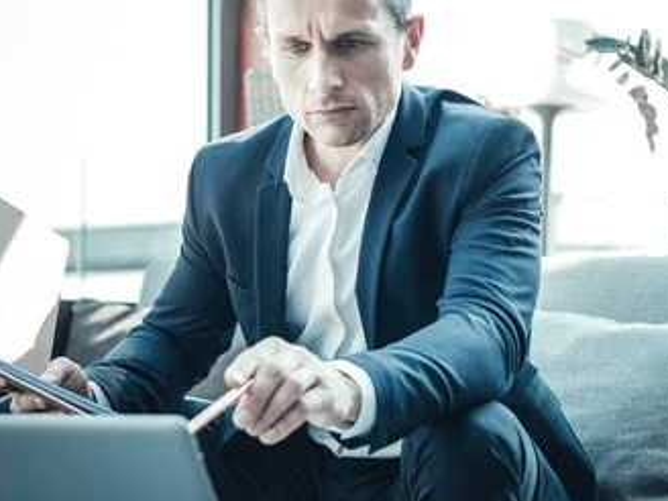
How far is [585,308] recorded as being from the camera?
2.44 metres

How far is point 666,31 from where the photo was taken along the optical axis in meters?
5.08

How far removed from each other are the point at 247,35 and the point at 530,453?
2803 mm

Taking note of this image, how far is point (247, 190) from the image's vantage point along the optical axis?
1.93 meters

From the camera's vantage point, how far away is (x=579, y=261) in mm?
2512

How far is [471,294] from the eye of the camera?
166cm

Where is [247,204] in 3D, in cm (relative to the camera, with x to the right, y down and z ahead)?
(-11, -6, 192)

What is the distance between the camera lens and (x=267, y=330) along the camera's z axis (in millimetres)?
1863

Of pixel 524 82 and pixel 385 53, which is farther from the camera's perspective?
pixel 524 82

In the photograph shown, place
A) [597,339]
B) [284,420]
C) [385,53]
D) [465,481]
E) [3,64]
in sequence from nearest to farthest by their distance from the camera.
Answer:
[284,420] → [465,481] → [385,53] → [597,339] → [3,64]

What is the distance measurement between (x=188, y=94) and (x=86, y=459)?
134 inches

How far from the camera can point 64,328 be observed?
3.17 m

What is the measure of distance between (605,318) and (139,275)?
205 cm

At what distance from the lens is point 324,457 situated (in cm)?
187

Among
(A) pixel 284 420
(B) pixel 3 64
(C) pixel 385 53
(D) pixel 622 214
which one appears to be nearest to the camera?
(A) pixel 284 420

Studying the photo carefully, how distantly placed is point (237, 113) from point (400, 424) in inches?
120

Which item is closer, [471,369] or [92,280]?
[471,369]

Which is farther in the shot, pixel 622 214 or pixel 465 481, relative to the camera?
pixel 622 214

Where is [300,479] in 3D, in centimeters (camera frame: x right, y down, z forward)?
(-4, 29, 189)

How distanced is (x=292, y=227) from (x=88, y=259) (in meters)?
2.23

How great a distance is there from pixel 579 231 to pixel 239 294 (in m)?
2.84

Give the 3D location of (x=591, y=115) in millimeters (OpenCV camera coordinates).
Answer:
(827, -436, 4791)

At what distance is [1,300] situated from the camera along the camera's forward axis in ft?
10.1
